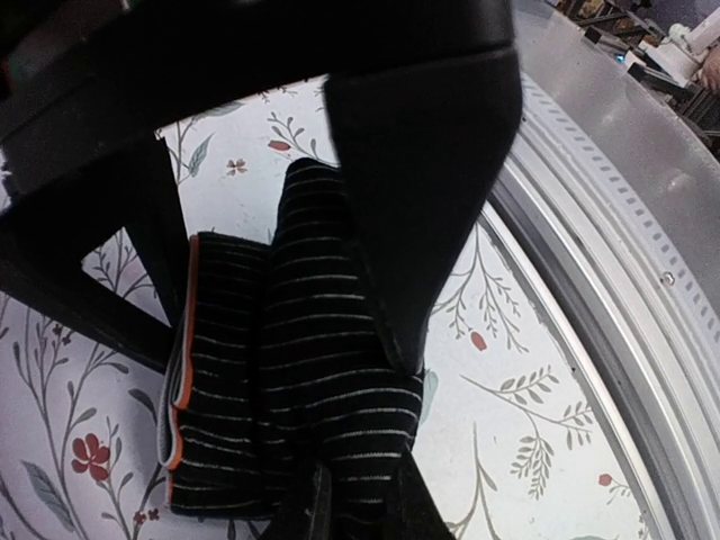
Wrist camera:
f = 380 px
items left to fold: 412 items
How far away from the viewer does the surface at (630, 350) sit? The depth of the surface at (630, 350) is 16.3 cm.
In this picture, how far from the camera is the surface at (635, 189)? The distance between the lens and the surface at (635, 189) is 24.8 cm.
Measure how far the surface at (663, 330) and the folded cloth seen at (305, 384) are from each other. The estimated distance from the folded cloth seen at (305, 384) to the surface at (663, 330) is 21.3 cm.
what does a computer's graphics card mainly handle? rendering images and video
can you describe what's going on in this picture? a black gripper is reaching in over a dark striped piece of folded fabric with orange edging. it's resting on a white surface printed with flowers and leafy stems. a metal rail runs along the right side, with some blurry equipment in the top corner.
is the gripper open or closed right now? looks partly open, around some fabric
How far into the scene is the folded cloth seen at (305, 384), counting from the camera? Seen from the camera, the folded cloth seen at (305, 384) lies at a depth of 8.7 cm.
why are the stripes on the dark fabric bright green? they aren't green, they're whitish
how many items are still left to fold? 412 items
